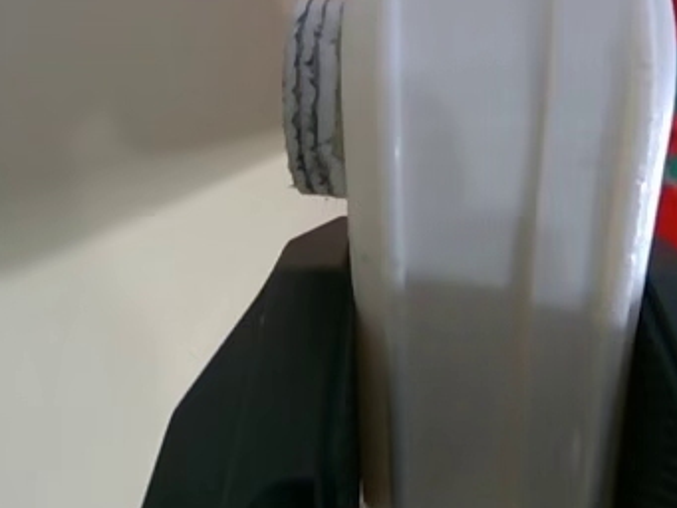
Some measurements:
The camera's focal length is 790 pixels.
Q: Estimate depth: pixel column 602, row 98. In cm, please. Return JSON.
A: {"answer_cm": 6.0}
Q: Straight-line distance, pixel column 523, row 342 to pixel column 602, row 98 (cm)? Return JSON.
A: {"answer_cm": 2.1}
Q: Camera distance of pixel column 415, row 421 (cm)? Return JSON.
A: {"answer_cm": 7.0}
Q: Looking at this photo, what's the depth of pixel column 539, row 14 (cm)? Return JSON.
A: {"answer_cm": 6.0}
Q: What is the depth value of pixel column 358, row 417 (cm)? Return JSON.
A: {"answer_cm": 7.2}
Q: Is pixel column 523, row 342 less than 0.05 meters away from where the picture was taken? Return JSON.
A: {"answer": false}
